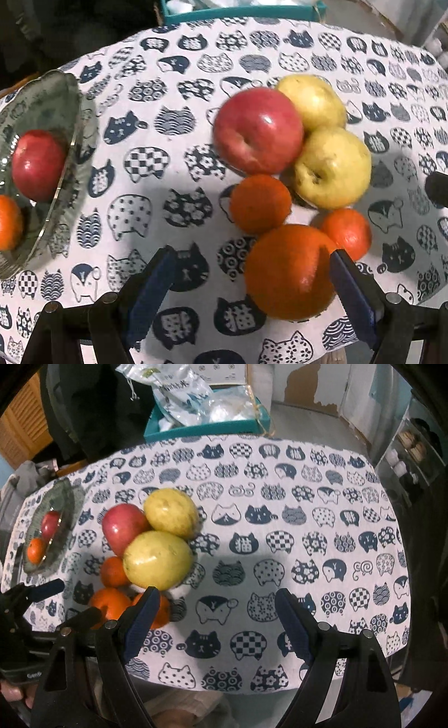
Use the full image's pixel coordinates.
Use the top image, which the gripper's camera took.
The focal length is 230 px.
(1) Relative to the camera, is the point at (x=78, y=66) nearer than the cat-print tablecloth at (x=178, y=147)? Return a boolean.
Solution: False
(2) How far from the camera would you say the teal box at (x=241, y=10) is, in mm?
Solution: 345 mm.
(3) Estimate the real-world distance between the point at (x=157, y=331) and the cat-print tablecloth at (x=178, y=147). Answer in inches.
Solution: 6.1 in.
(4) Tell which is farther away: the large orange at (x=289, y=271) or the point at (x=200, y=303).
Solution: The point at (x=200, y=303).
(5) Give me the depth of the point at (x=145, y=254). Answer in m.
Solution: 0.160 m.
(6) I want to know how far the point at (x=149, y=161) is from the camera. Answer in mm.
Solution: 192 mm.
